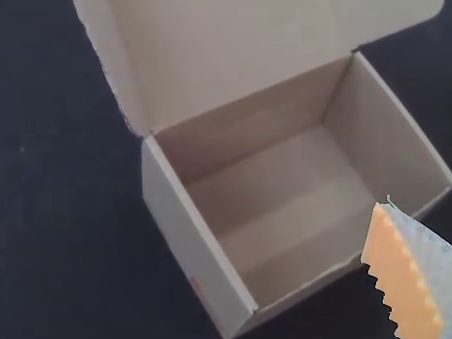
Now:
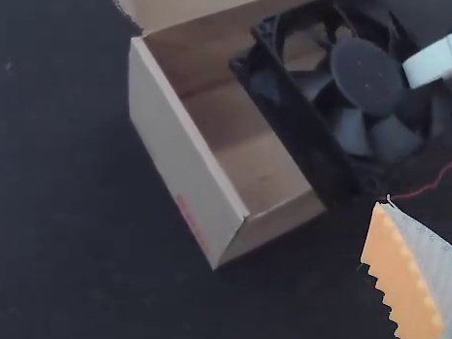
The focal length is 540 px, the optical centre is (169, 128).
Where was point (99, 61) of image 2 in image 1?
[112, 142]
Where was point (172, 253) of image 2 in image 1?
[186, 329]
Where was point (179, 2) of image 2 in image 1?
[188, 96]
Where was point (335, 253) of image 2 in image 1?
[340, 322]
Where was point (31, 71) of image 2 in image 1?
[45, 153]
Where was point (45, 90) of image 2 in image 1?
[60, 173]
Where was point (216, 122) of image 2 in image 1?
[226, 202]
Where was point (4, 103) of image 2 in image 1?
[20, 186]
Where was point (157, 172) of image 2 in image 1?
[171, 253]
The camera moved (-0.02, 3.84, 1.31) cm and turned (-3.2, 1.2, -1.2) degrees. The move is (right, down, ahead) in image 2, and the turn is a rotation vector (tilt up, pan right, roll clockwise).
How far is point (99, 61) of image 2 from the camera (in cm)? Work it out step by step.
Match in image 1: (112, 142)
Lens distortion: small
With the camera's turn undone = (112, 142) rotated by (3.2, -1.2, 1.2) degrees = (101, 111)
Shift in y = 111 - 61 = 50 px
Pixels from centre = 111 - 128 = -17 px
Depth = (focal length · move down - pixels from centre · move ahead) / shift = (540 · 3.84 - (-17) · 1.31) / 50 = (2073.6 - (-22.27)) / 50 = 2095.87 / 50 = 41.9 cm
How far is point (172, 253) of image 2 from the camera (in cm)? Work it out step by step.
Match in image 1: (186, 329)
Lens distortion: too large to triangulate
Depth ≈ 33.8 cm
